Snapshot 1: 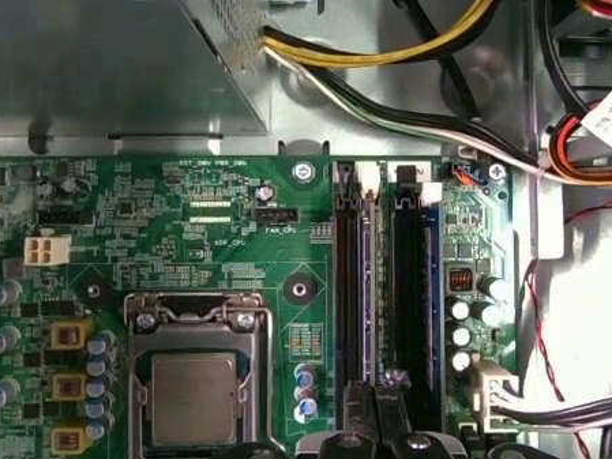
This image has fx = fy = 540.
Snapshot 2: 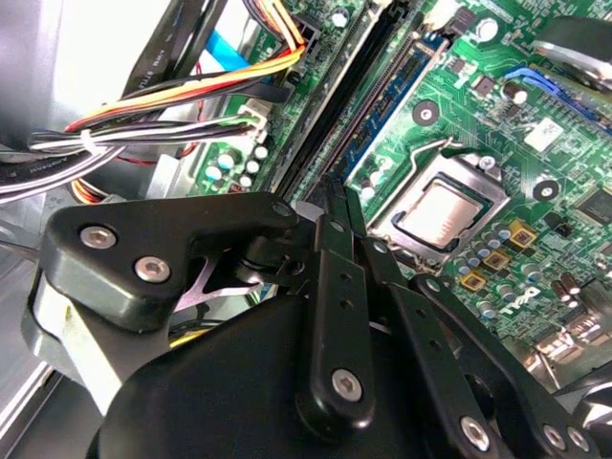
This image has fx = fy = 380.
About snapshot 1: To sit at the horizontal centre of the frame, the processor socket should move right.
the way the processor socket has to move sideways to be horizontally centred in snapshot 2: left.
